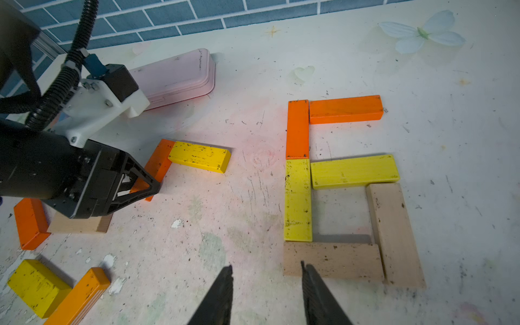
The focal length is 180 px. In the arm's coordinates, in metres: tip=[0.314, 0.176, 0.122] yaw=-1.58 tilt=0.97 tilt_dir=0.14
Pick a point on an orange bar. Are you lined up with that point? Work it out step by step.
Orange bar: pixel (296, 148)
Spot straight below the gripper: (285, 273)
Error right in the image ≈ 0.022 m
Error up in the image ≈ 0.130 m
Image right, in the arm's axes = (cos(yaw), sin(yaw)) = (cos(-1.58), sin(-1.58)) = (-0.009, -1.000)
Image up, in the arm's axes = (-sin(yaw), cos(yaw)) = (1.000, -0.009)
Move = error right * image right + error up * image up = 0.022 * (-0.009, -1.000) + 0.130 * (1.000, -0.009) = (0.130, -0.023) m
Goal = tip + move = (0.314, 0.176) + (0.130, -0.023) = (0.444, 0.153) m
Length of the move = sqrt(0.130^2 + (-0.023)^2) = 0.132 m
Lined up (within 0.02 m)? 0.132 >= 0.02, so no
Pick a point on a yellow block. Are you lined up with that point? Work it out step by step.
Yellow block: pixel (354, 172)
Spot straight below the gripper: (285, 273)
Error right in the image ≈ 0.083 m
Error up in the image ≈ 0.094 m
Image right, in the arm's axes = (cos(yaw), sin(yaw)) = (cos(-1.58), sin(-1.58)) = (-0.009, -1.000)
Image up, in the arm's axes = (-sin(yaw), cos(yaw)) = (1.000, -0.009)
Move = error right * image right + error up * image up = 0.083 * (-0.009, -1.000) + 0.094 * (1.000, -0.009) = (0.093, -0.084) m
Goal = tip + move = (0.314, 0.176) + (0.093, -0.084) = (0.407, 0.092) m
Length of the move = sqrt(0.093^2 + (-0.084)^2) = 0.125 m
Lined up (within 0.02 m)? 0.125 >= 0.02, so no
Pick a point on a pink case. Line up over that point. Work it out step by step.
Pink case: pixel (176, 79)
Spot straight below the gripper: (285, 273)
Error right in the image ≈ -0.172 m
Error up in the image ≈ 0.273 m
Image right, in the arm's axes = (cos(yaw), sin(yaw)) = (cos(-1.58), sin(-1.58)) = (-0.009, -1.000)
Image up, in the arm's axes = (-sin(yaw), cos(yaw)) = (1.000, -0.009)
Move = error right * image right + error up * image up = -0.172 * (-0.009, -1.000) + 0.273 * (1.000, -0.009) = (0.275, 0.170) m
Goal = tip + move = (0.314, 0.176) + (0.275, 0.170) = (0.589, 0.346) m
Length of the move = sqrt(0.275^2 + 0.170^2) = 0.323 m
Lined up already (within 0.02 m)? 0.323 >= 0.02, so no
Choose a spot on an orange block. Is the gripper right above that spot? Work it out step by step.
Orange block: pixel (358, 109)
Spot straight below the gripper: (285, 273)
Error right in the image ≈ 0.104 m
Error up in the image ≈ 0.177 m
Image right, in the arm's axes = (cos(yaw), sin(yaw)) = (cos(-1.58), sin(-1.58)) = (-0.009, -1.000)
Image up, in the arm's axes = (-sin(yaw), cos(yaw)) = (1.000, -0.009)
Move = error right * image right + error up * image up = 0.104 * (-0.009, -1.000) + 0.177 * (1.000, -0.009) = (0.176, -0.106) m
Goal = tip + move = (0.314, 0.176) + (0.176, -0.106) = (0.490, 0.070) m
Length of the move = sqrt(0.176^2 + (-0.106)^2) = 0.205 m
Lined up (within 0.02 m)? 0.205 >= 0.02, so no
